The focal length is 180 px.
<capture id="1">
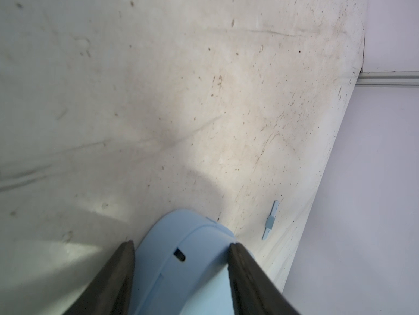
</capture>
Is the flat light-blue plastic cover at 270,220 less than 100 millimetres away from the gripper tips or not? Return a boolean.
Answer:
False
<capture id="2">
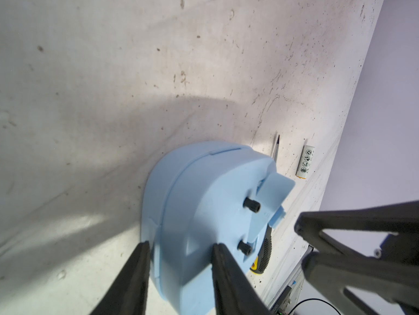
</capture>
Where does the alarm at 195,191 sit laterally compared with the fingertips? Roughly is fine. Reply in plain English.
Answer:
Measured left/right from the fingertips, the alarm at 195,191 sits 5 millimetres to the right.
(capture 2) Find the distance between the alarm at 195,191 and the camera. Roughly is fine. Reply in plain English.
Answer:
The depth of the alarm at 195,191 is 82 millimetres.
